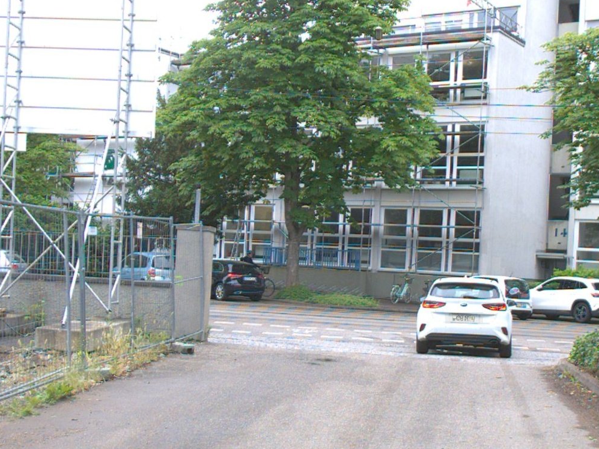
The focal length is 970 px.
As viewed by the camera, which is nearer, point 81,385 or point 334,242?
point 81,385

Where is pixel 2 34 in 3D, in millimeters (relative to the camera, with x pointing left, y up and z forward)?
(5290, 3224, 17364)

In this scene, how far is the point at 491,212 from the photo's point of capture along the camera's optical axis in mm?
43624

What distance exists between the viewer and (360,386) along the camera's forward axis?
39.5ft

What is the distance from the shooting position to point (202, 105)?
34462mm

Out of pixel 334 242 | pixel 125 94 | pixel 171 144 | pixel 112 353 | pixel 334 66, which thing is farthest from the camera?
pixel 334 242

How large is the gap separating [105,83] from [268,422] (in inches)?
372

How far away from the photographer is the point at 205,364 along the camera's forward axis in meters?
13.6

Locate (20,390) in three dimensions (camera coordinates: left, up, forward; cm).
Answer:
(294, -166, 1011)

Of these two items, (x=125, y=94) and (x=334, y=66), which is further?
(x=334, y=66)

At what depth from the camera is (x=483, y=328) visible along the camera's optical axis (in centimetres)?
1784

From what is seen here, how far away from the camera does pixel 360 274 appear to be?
44952 millimetres

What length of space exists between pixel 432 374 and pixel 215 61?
22.6m

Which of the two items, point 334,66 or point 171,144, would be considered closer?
point 334,66

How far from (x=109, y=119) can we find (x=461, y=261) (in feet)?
96.5

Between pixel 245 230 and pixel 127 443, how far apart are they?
42.6 metres

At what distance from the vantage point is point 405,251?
1790 inches

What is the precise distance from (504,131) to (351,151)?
25.6 feet

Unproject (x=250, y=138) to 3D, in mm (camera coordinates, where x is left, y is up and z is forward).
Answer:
(1763, 2937, 34989)

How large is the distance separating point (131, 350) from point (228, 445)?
5.05 metres

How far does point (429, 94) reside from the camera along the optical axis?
44382 millimetres

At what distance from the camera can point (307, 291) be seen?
123ft

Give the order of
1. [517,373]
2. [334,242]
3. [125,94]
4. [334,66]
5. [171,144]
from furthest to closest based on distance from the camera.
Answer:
[334,242], [171,144], [334,66], [125,94], [517,373]
